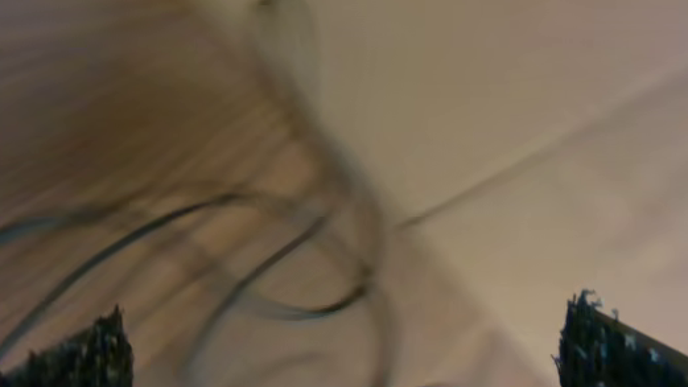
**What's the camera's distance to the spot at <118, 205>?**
about 26.6 centimetres

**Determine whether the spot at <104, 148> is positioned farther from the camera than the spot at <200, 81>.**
nope

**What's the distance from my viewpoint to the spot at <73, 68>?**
about 28.7 centimetres

